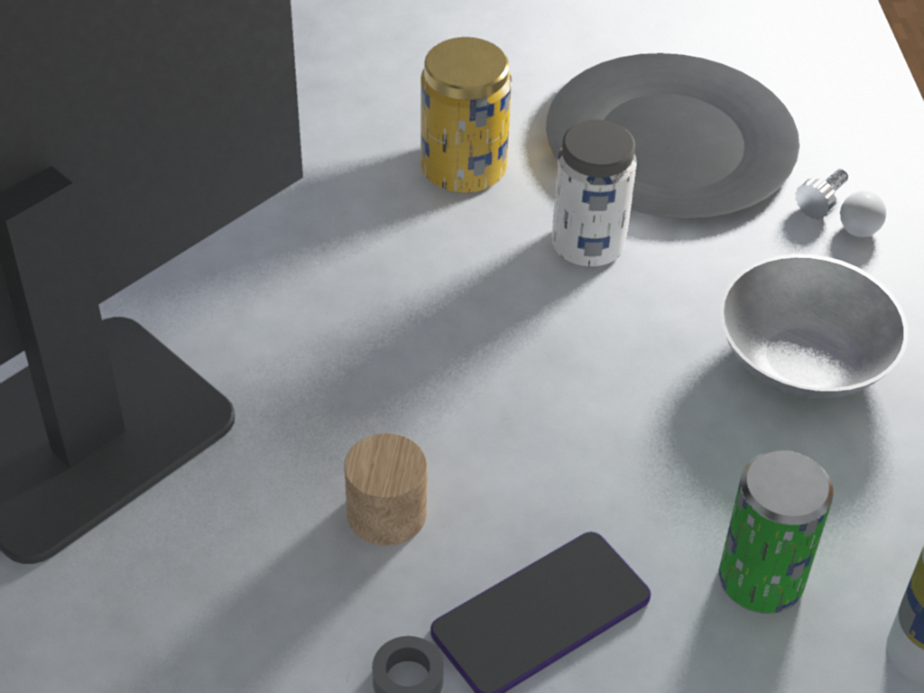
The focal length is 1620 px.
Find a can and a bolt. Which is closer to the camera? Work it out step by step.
Can: at (774, 531), depth ≈ 114.3 cm
Bolt: at (820, 194), depth ≈ 149.1 cm
Compare the depths: 114.3 < 149.1
Closer to the camera: can
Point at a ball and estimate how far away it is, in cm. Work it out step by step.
Position in the image: (863, 213)
Edges: (839, 213), (886, 213)
Span in the image = 886 − 839 = 47 px
True span ≈ 4.2 cm
Distance from the camera = focal length × true span / span in the image = 1620 × 4.2 / 47 = 144.8 cm
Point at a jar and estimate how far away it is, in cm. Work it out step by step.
Position in the image: (465, 114)
Edges: (466, 37), (466, 192)
Span in the image = 192 − 37 = 155 px
True span ≈ 14.3 cm
Distance from the camera = focal length × true span / span in the image = 1620 × 14.3 / 155 = 149.5 cm
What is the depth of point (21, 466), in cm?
129.0
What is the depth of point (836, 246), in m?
1.492
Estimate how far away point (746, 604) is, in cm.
121.6
